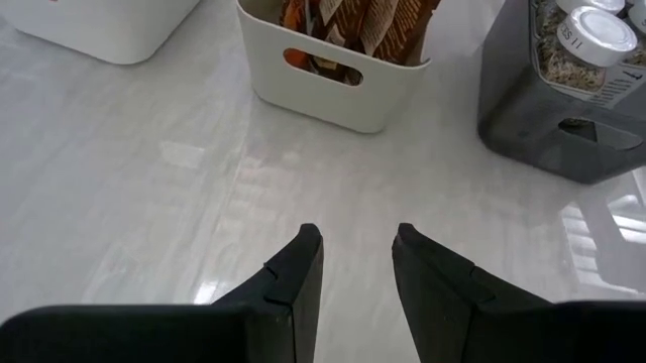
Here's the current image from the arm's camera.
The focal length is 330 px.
In the wrist camera view, aligning the jaws with the jar tray @ (x=565, y=101) takes a move of 16 cm right and 3 cm up.
Depth-wise, along the approach, the jar tray @ (x=565, y=101) lies in front of the fingers by 14 cm.
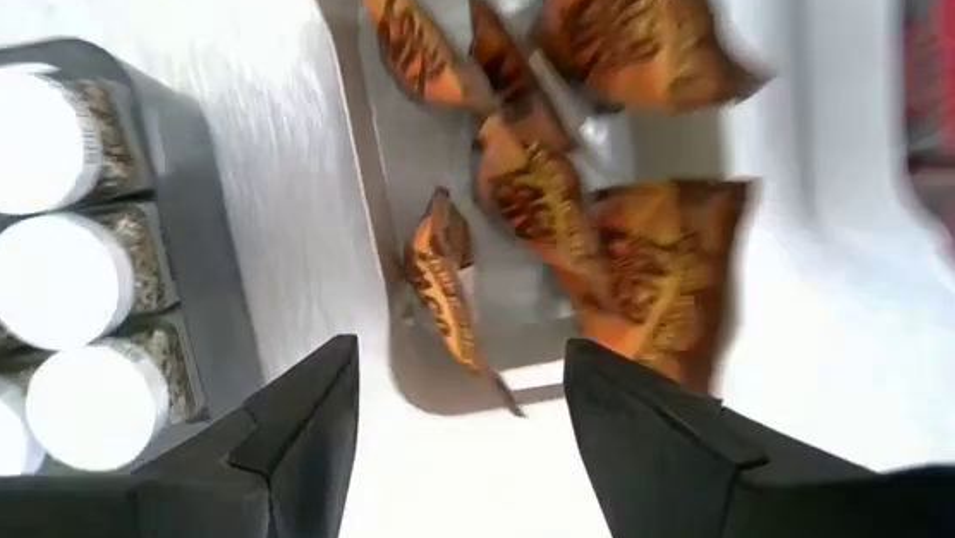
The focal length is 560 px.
Depth-wise, along the approach, the white tray @ (x=358, y=176) lies in front of the fingers by 18 cm.
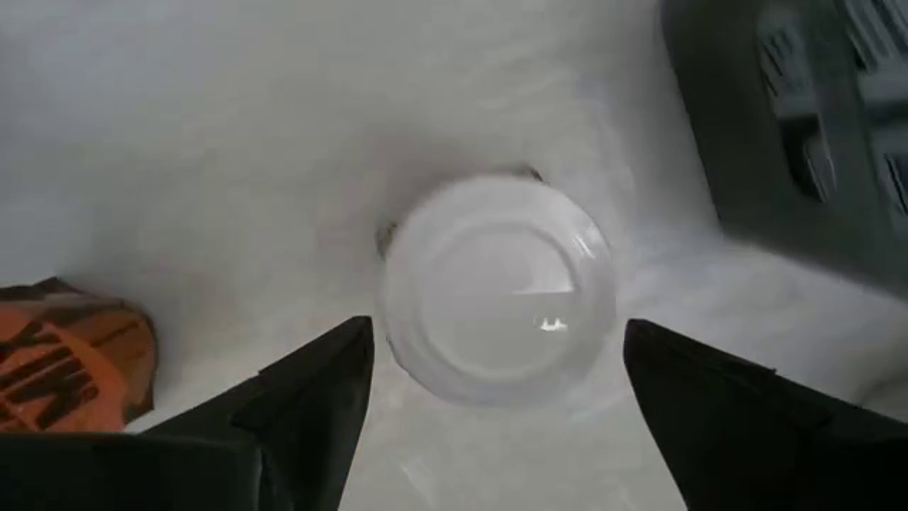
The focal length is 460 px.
Depth-wise, along the approach, the orange-brown packet @ (x=64, y=369) lies in front of the fingers by 3 cm.
